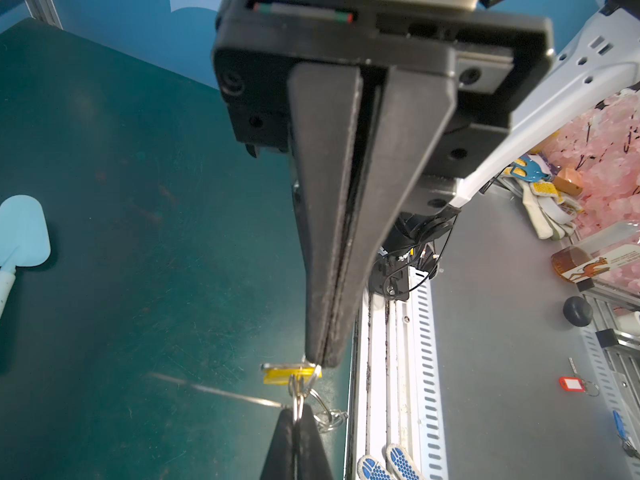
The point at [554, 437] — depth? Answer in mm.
435mm
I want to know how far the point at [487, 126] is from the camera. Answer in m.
0.096m
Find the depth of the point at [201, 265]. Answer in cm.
37.0cm
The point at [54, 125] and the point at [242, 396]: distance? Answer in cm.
48.6cm
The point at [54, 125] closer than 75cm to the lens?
yes
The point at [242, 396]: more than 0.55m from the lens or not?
no
